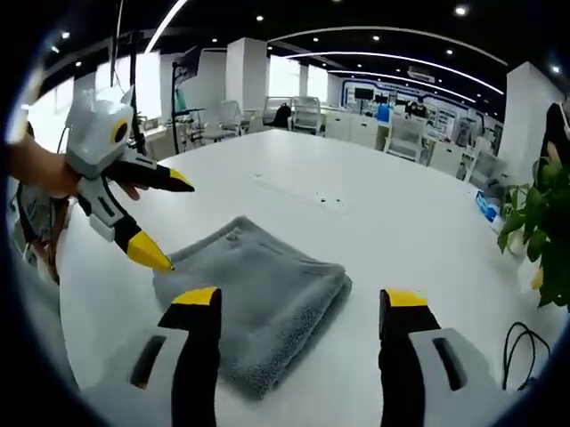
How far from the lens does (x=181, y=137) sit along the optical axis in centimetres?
191.2

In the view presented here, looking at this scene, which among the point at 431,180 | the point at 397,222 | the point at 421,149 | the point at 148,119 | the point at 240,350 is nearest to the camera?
the point at 240,350

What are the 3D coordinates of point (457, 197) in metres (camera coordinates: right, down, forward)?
(0.537, -0.033, 0.452)

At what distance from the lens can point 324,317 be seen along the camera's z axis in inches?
7.30

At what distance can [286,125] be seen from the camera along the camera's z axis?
8.423 feet

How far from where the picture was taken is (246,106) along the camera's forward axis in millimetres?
3768

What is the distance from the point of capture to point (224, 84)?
4.024 meters

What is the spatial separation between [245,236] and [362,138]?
2.491 metres

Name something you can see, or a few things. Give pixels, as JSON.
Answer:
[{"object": "black cable", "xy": [525, 342]}]

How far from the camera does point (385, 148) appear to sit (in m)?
2.180

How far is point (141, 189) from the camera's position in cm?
42.5

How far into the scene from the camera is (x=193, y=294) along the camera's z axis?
92mm

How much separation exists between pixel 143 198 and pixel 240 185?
27.6 cm

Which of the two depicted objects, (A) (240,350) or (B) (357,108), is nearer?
(A) (240,350)

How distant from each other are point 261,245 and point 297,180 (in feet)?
0.901

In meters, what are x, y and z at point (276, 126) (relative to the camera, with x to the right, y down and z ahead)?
(-0.271, -1.202, 2.612)

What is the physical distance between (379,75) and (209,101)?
18.703 feet

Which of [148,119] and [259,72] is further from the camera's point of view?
[259,72]
